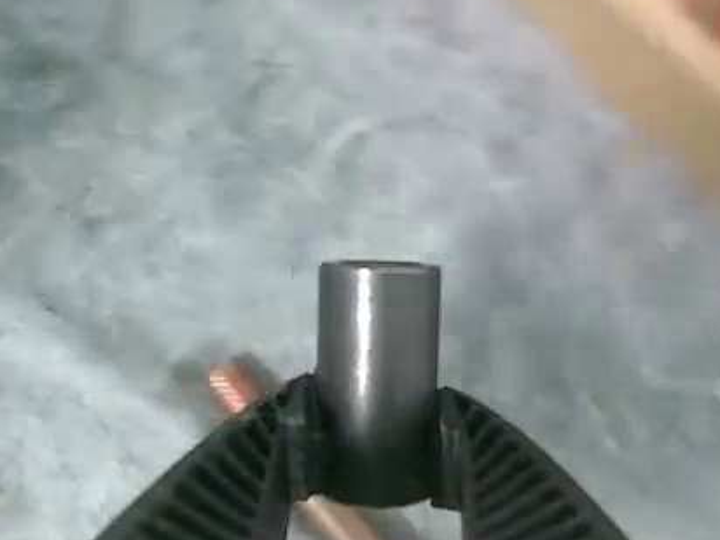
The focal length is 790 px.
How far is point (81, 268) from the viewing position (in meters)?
0.167

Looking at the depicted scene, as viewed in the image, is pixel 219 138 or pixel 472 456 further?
pixel 219 138

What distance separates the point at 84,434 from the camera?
0.551 feet

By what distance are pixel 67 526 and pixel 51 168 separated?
7.4 centimetres

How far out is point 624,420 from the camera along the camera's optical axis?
170 millimetres

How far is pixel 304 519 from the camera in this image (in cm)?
16.9

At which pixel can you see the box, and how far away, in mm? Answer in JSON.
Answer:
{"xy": [668, 90], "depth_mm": 145}

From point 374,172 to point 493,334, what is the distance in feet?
0.143

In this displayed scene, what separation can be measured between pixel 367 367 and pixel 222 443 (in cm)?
2.4

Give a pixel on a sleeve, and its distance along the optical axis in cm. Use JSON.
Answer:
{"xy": [374, 334], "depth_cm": 11.9}

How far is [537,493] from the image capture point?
0.100m

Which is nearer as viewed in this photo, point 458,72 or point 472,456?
point 472,456

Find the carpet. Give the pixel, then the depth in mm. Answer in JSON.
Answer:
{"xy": [58, 123], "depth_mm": 167}

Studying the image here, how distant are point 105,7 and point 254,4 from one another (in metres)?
0.030

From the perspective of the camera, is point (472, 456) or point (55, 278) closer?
point (472, 456)

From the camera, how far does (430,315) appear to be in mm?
122

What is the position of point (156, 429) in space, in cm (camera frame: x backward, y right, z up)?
(-16.8, -4.2, -3.3)

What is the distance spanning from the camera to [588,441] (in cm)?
17.0

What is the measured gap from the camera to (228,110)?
0.549 feet

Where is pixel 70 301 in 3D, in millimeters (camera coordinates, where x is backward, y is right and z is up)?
(-167, -59, -7)
